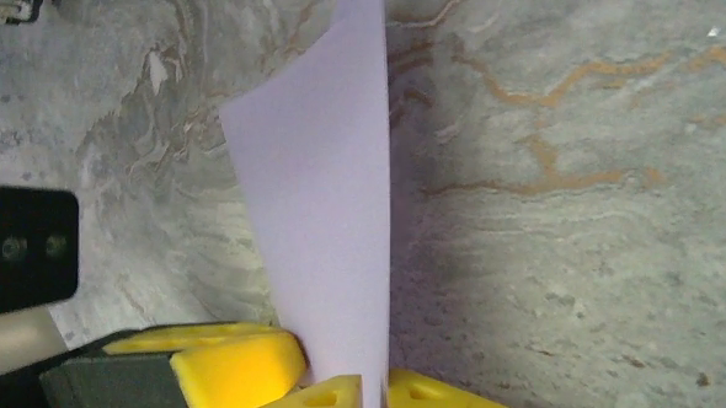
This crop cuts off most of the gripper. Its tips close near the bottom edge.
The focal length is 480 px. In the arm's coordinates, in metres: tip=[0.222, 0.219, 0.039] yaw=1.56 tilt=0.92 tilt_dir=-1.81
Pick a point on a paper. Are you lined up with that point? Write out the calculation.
Paper: pixel (308, 134)
Going straight down, the gripper lands at: (458, 352)
Offset right in the image ≈ -0.053 m
Offset up in the image ≈ 0.046 m
Image right, in the arm's axes = (cos(yaw), sin(yaw)) = (cos(1.56), sin(1.56)) = (0.011, 1.000)
Image up, in the arm's axes = (-sin(yaw), cos(yaw)) = (-1.000, 0.011)
Move = offset right × image right + offset up × image up = -0.053 × (0.011, 1.000) + 0.046 × (-1.000, 0.011) = (-0.047, -0.052) m
Goal = tip + move = (0.222, 0.219) + (-0.047, -0.052) = (0.175, 0.167) m
Distance to move = √((-0.047)² + (-0.052)²) = 0.070 m
Lined up (within 0.02 m)? 0.070 ≥ 0.02, so no
